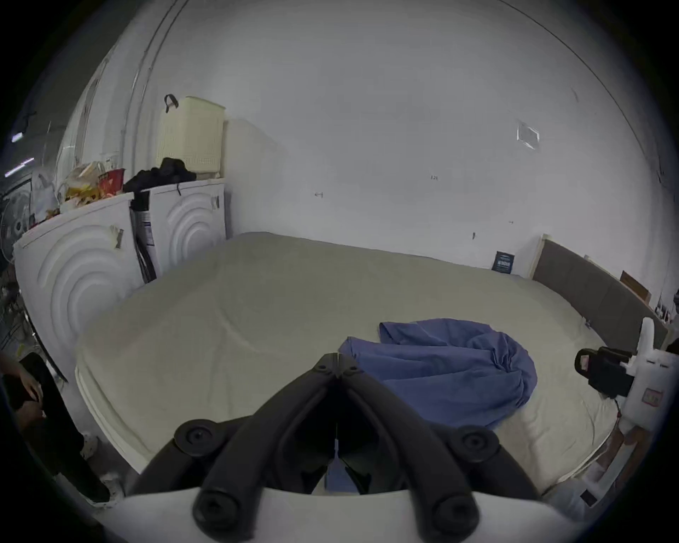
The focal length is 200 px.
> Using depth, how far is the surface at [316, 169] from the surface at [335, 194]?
I get 19 cm.
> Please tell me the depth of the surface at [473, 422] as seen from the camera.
About 23 cm from the camera.
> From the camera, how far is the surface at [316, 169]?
It's roughly 105 cm from the lens.
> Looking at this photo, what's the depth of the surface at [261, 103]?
The camera is 90 cm from the surface at [261, 103].
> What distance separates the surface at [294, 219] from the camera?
It's roughly 119 cm from the lens.
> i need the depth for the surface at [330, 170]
Somewhere near 104 cm.
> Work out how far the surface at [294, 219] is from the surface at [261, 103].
About 82 cm, straight-line.
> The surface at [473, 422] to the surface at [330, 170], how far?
Approximately 121 cm.
